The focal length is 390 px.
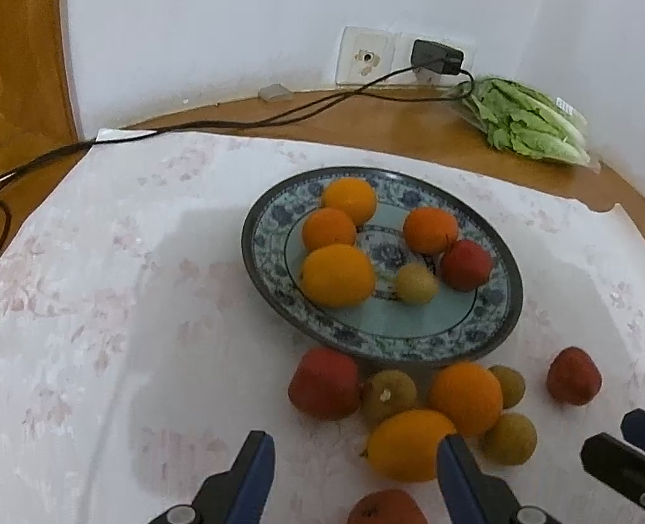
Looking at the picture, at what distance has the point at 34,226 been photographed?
24.1 centimetres

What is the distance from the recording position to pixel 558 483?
0.484 ft

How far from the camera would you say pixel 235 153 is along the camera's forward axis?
33.6 cm

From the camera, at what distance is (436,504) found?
13.9cm

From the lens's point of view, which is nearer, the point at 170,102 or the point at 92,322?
the point at 92,322

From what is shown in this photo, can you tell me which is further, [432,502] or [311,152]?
[311,152]

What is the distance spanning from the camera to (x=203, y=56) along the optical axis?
15.08 inches

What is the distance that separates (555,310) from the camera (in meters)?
0.239

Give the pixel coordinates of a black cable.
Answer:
(21,169)

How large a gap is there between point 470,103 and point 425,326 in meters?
0.369

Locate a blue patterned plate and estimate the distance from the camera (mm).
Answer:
[486, 326], 205 mm

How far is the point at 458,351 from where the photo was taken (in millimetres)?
186

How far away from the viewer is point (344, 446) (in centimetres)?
15.7

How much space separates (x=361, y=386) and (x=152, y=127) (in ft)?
1.174

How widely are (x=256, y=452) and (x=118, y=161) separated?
1.015ft

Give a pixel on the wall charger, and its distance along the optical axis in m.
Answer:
[435,56], 0.475 m

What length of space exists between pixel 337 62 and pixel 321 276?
0.400m

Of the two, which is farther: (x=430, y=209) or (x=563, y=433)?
(x=430, y=209)

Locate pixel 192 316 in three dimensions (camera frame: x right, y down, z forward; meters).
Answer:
(-0.069, 0.027, 0.197)

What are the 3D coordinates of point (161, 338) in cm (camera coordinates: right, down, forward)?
(-8.3, 3.6, 18.5)
